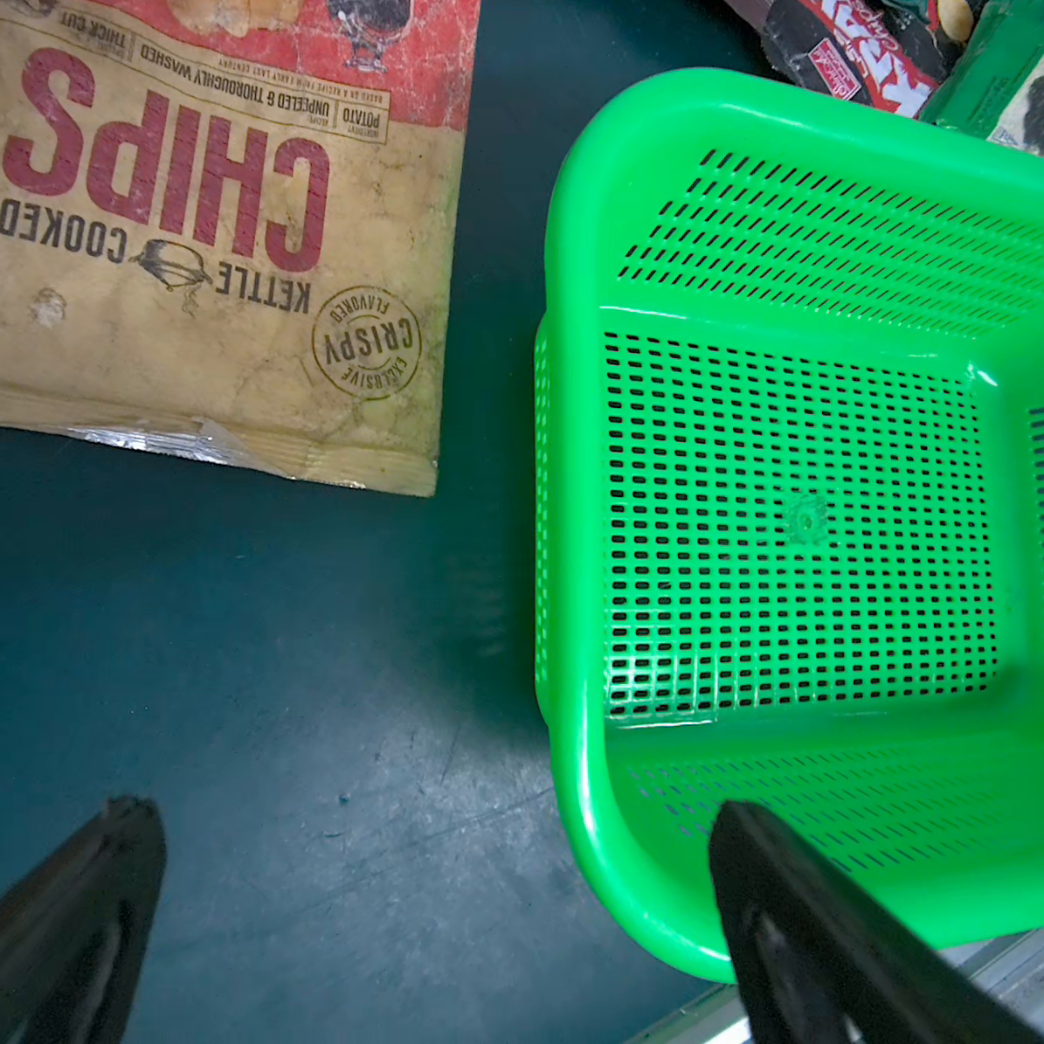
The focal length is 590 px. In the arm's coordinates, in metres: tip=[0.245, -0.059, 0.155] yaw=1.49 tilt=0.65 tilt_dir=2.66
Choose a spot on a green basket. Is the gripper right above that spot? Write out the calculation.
Green basket: pixel (909, 372)
Where the gripper would land: (336, 686)
Error right in the image ≈ 0.310 m
Error up in the image ≈ 0.147 m
Image right, in the arm's axes = (cos(yaw), sin(yaw)) = (cos(1.49), sin(1.49)) = (0.081, 0.997)
Image up, in the arm's axes = (-sin(yaw), cos(yaw)) = (-0.997, 0.081)
Move = error right · image right + error up · image up = 0.310 · (0.081, 0.997) + 0.147 · (-0.997, 0.081) = (-0.121, 0.321) m
Target = tip + move = (0.245, -0.059) + (-0.121, 0.321) = (0.124, 0.262) m
Length of the move = √((-0.121)² + 0.321²) = 0.343 m
Lined up (within 0.02 m)? 0.343 ≥ 0.02, so no
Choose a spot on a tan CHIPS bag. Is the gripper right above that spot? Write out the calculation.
Tan CHIPS bag: pixel (146, 252)
Where the gripper would land: (336, 686)
Error right in the image ≈ -0.073 m
Error up in the image ≈ 0.151 m
Image right, in the arm's axes = (cos(yaw), sin(yaw)) = (cos(1.49), sin(1.49)) = (0.081, 0.997)
Image up, in the arm's axes = (-sin(yaw), cos(yaw)) = (-0.997, 0.081)
Move = error right · image right + error up · image up = -0.073 · (0.081, 0.997) + 0.151 · (-0.997, 0.081) = (-0.156, -0.061) m
Target = tip + move = (0.245, -0.059) + (-0.156, -0.061) = (0.089, -0.120) m
Length of the move = √((-0.156)² + (-0.061)²) = 0.168 m
Lined up (within 0.02 m)? 0.168 ≥ 0.02, so no
